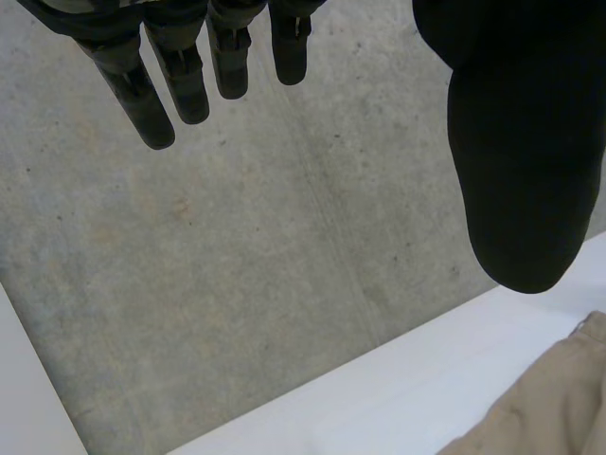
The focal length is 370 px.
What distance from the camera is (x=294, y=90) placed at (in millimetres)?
706

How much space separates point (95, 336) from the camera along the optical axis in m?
0.66

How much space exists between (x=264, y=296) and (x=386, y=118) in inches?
16.76

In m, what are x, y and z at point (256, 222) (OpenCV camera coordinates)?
(-0.090, -0.016, 0.702)

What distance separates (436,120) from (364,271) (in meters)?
0.34

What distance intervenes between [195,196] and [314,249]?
24.5cm

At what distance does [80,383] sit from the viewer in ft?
2.15

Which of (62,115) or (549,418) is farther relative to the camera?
(62,115)

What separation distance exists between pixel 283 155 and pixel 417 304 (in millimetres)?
410

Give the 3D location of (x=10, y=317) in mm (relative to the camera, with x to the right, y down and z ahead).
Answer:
(-491, 145, 617)

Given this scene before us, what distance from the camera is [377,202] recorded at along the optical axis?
748 millimetres

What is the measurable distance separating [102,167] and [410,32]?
645 mm

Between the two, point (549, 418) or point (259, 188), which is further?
point (259, 188)

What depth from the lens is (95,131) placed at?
2.104 feet

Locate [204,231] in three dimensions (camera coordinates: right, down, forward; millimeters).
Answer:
(-182, 2, 685)

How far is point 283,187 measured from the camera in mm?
710

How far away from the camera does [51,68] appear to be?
0.62m

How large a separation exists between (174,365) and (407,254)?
19.74 inches

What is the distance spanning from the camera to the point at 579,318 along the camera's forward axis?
25.18 inches

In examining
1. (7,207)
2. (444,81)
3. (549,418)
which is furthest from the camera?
(444,81)

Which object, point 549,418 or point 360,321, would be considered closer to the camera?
point 549,418

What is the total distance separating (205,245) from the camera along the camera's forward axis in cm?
68.6

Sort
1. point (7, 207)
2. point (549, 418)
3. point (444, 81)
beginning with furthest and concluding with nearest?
point (444, 81), point (7, 207), point (549, 418)
